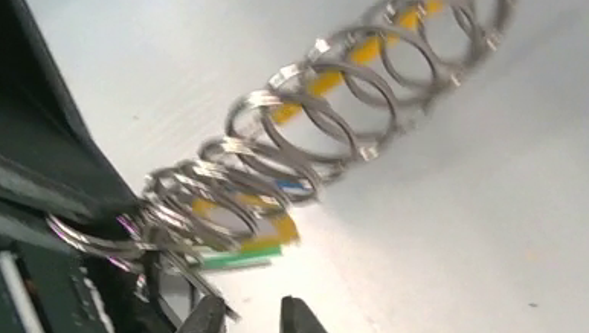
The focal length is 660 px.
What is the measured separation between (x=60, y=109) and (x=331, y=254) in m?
0.173

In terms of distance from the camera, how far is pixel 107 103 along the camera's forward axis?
0.368 m

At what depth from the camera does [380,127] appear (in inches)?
11.65

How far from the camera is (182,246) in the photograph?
136mm

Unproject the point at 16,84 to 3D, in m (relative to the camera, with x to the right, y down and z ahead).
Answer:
(-0.066, -0.019, 0.155)

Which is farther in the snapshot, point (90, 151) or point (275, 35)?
point (275, 35)

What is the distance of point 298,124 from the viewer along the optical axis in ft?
1.008

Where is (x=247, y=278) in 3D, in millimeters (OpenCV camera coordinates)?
(-23, 55, 316)

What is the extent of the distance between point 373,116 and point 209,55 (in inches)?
3.77

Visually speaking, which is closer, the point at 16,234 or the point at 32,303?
the point at 16,234

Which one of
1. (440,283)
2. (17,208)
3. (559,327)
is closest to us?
(17,208)

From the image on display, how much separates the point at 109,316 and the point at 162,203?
0.241 m

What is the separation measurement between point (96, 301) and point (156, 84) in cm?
12.3

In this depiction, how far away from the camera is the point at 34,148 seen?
0.134 meters

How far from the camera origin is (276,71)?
12.69 inches

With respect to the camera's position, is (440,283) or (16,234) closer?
(16,234)

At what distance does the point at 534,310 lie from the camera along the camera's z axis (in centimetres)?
25.9

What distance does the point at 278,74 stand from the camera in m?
0.321

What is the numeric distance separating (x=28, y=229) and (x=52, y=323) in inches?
10.42

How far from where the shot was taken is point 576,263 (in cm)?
25.5

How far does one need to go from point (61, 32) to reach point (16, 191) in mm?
288

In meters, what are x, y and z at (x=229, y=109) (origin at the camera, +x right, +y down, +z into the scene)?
(-0.033, -0.028, 0.332)

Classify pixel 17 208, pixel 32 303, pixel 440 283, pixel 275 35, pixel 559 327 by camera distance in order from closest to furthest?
pixel 17 208 → pixel 559 327 → pixel 440 283 → pixel 275 35 → pixel 32 303
